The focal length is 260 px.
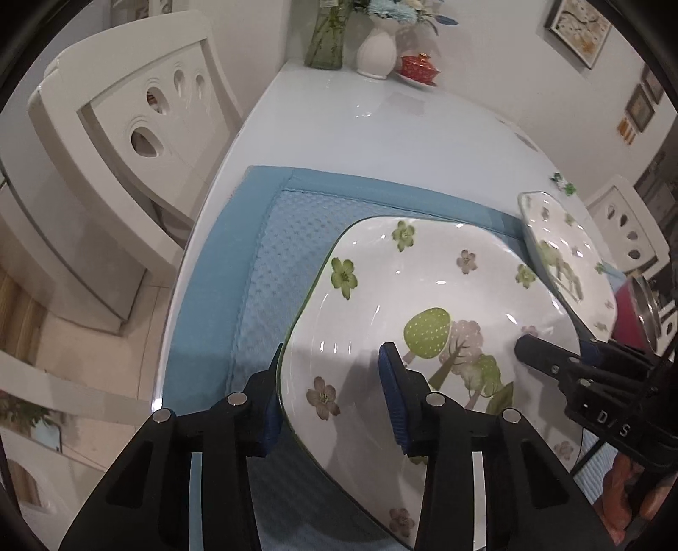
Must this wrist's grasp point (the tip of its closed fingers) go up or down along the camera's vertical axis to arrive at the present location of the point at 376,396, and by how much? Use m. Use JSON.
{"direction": "down", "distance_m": 0.019}

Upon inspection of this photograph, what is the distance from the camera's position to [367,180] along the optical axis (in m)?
0.207

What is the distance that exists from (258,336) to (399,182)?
19.1cm

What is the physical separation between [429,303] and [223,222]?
0.140 meters

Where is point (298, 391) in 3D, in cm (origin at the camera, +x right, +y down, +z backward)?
(-1.4, 4.1, -9.1)

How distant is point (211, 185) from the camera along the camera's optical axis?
195 millimetres

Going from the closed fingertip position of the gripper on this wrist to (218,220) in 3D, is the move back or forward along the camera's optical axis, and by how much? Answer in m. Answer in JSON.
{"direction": "forward", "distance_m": 0.028}

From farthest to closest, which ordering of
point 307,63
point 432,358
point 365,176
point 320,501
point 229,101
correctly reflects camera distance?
point 307,63 > point 229,101 > point 365,176 > point 432,358 > point 320,501

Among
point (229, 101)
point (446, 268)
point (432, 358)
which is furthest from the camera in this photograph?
point (229, 101)

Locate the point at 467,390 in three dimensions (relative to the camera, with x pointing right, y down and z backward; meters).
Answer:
(0.074, 0.062, -0.125)

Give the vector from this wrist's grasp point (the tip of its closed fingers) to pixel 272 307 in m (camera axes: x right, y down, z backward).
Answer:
(-0.034, -0.021, -0.006)

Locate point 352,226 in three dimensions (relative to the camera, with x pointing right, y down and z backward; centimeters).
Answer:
(0.9, -2.9, -13.5)

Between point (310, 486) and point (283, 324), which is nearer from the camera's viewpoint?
point (310, 486)

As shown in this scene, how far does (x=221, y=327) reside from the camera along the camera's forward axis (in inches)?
4.92

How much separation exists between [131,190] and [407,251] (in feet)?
0.756

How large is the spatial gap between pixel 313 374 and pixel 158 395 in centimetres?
8.5

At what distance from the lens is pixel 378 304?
0.134m

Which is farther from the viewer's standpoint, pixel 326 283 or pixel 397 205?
pixel 397 205

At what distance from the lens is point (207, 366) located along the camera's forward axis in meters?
0.113

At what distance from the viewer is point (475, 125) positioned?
431mm

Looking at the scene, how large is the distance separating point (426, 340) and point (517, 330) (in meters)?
0.075

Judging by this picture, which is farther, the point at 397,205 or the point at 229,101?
the point at 229,101

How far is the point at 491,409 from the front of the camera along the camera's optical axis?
0.120 meters

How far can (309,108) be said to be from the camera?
0.980 ft

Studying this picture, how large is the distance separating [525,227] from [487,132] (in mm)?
399

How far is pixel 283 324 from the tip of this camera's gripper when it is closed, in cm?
3.0

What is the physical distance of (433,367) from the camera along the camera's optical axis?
0.129 m
